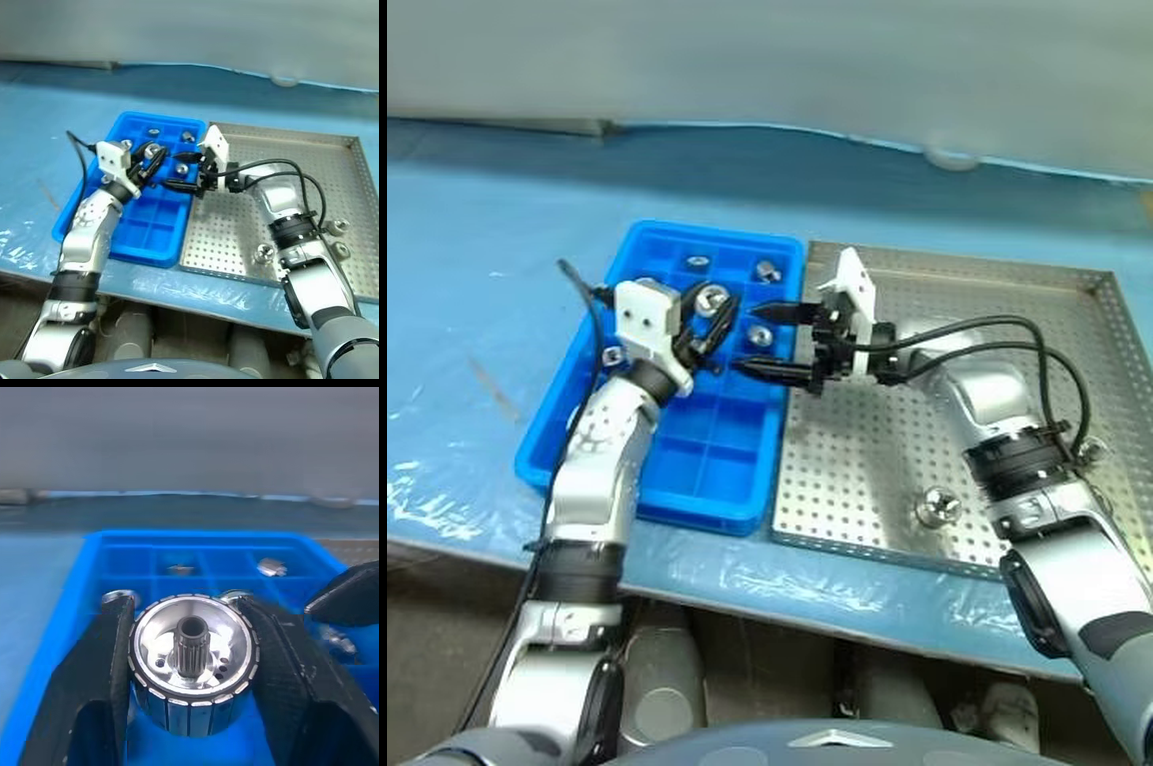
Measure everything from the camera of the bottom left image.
[INFO] distance from camera to the metal roller near [194, 673]: 79 mm
[INFO] the metal roller near [194, 673] width: 32 mm
